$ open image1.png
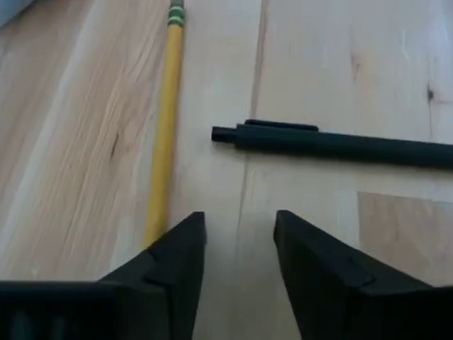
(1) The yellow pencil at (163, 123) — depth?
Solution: 12.6 cm.
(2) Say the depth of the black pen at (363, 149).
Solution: 11.9 cm.
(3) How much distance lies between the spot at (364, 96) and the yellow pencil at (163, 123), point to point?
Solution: 8.8 cm.
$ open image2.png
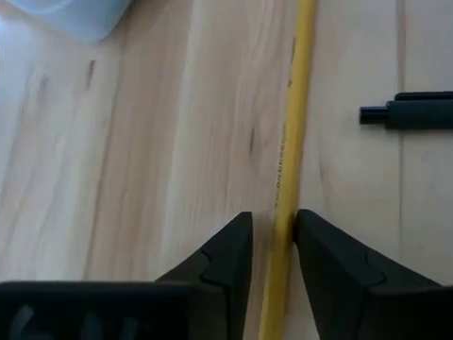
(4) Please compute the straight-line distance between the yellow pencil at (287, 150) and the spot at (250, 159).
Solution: 1.3 cm.
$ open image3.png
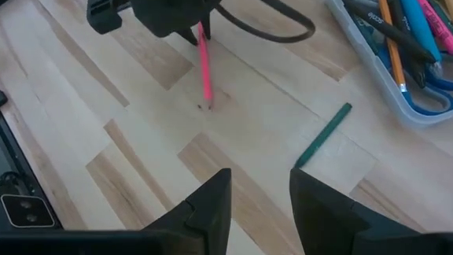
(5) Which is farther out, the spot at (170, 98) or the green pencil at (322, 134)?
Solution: The spot at (170, 98).
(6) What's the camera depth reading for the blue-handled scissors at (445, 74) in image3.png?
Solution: 23.8 cm.
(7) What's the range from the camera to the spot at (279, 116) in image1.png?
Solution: 13.1 cm.
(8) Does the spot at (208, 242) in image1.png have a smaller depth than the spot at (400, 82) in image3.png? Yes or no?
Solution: Yes.
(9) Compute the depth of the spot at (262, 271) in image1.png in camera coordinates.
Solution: 10.6 cm.
